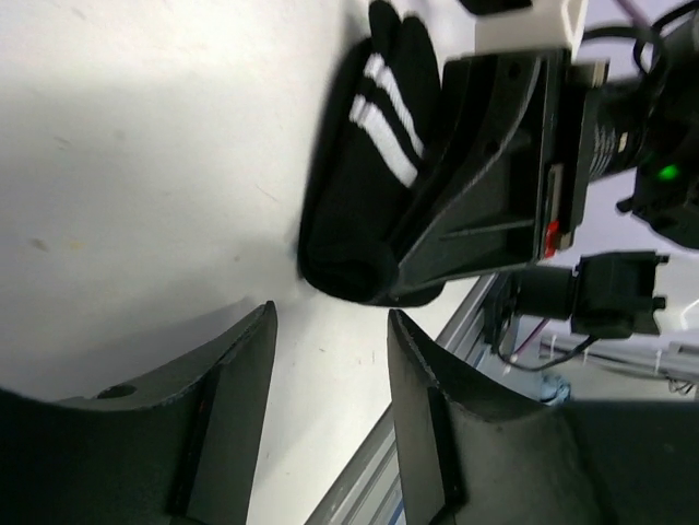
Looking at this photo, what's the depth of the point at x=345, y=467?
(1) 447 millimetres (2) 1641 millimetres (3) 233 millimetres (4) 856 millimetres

3

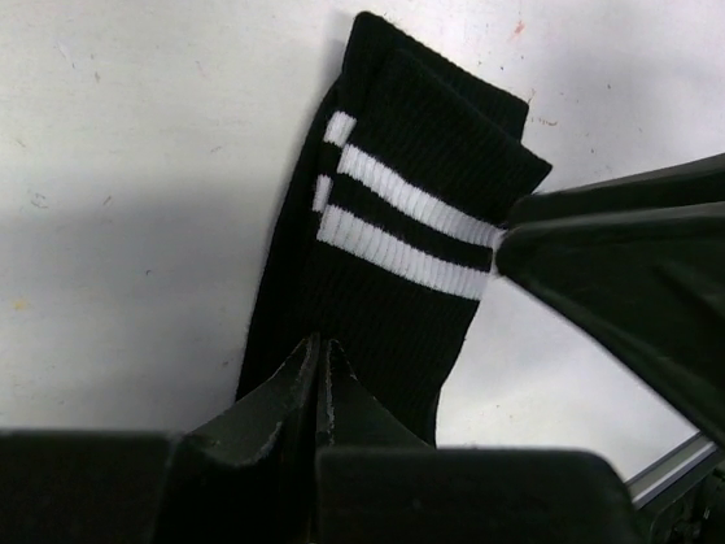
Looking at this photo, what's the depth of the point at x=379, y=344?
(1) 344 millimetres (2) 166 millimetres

2

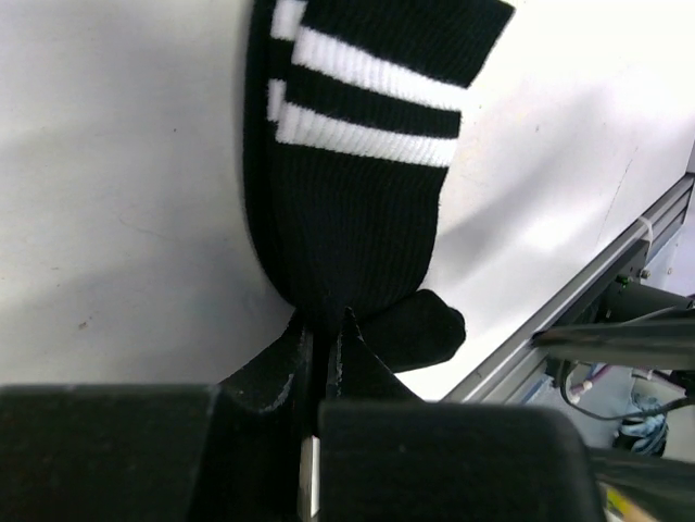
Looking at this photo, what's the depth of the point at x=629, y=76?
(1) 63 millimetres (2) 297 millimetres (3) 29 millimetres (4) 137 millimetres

2

